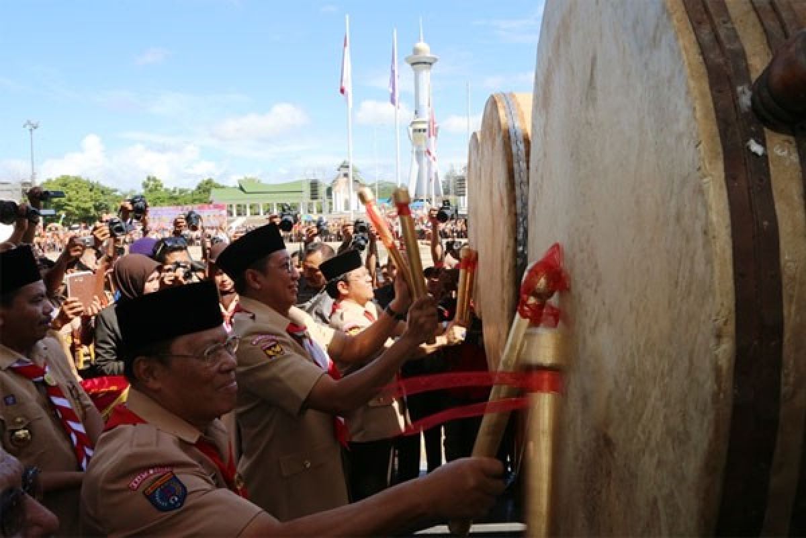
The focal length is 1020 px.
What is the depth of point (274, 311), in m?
3.458
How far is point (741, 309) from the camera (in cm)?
181.1
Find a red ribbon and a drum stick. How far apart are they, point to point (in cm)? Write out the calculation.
Red ribbon: at (479, 380), depth ≈ 249.5 cm
Drum stick: at (410, 242), depth ≈ 258.8 cm
Difference across the image ≈ 37.9 cm
Depth difference = 258.8 - 249.5 = 9.3 cm
Distance = √(difference across the image² + depth difference²) = √(37.9² + 9.3²) = 39.0 cm
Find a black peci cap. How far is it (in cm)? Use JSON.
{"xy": [168, 315], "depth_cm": 258.2}
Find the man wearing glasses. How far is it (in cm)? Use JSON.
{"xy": [303, 376], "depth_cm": 313.2}
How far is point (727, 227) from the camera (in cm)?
182.3
